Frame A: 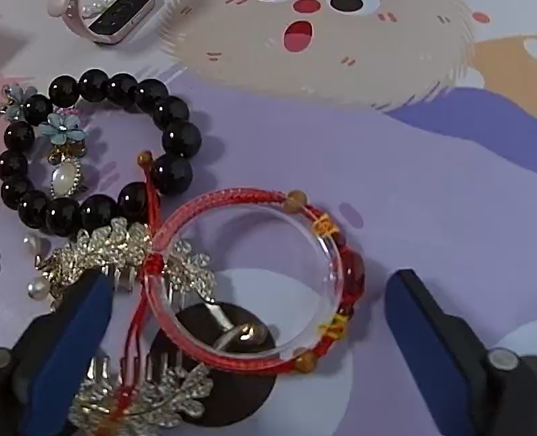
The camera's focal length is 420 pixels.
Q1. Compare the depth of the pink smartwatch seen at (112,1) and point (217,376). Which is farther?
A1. pink smartwatch seen at (112,1)

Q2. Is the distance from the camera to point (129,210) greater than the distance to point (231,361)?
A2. yes

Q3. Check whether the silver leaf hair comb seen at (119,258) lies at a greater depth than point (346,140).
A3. no

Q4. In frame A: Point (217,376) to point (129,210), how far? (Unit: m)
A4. 0.064

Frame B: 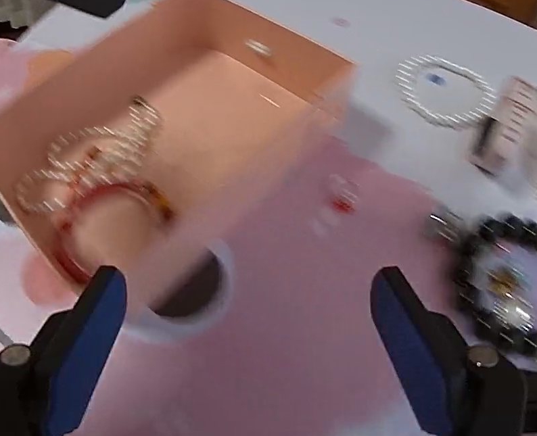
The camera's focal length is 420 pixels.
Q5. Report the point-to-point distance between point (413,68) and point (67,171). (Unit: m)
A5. 0.245

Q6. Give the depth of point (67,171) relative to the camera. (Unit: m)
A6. 0.219

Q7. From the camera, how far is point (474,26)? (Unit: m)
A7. 0.312

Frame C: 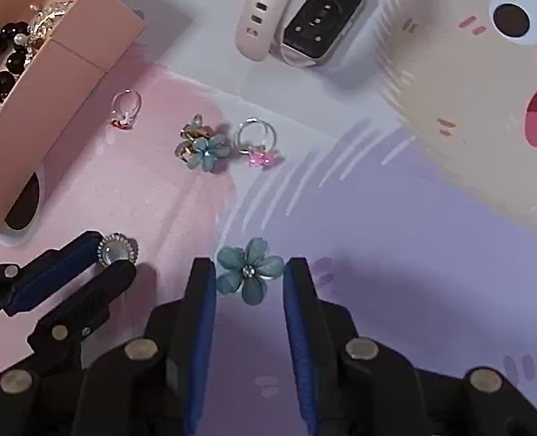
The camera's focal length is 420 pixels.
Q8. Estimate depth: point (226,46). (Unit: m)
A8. 0.188

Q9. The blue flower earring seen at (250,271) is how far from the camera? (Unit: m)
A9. 0.142

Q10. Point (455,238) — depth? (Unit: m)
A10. 0.149

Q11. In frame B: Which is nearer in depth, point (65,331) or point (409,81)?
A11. point (65,331)

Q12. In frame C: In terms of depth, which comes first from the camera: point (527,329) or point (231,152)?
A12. point (527,329)

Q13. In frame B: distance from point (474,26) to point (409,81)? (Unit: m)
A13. 0.124

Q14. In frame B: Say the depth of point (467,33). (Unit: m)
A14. 0.306

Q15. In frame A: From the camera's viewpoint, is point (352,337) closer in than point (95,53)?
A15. yes

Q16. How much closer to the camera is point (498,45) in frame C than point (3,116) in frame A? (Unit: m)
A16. 0.029

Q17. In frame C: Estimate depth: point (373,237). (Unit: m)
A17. 0.159

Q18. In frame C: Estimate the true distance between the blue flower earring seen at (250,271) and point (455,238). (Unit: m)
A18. 0.079

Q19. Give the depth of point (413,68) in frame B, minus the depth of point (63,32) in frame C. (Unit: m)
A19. 0.105

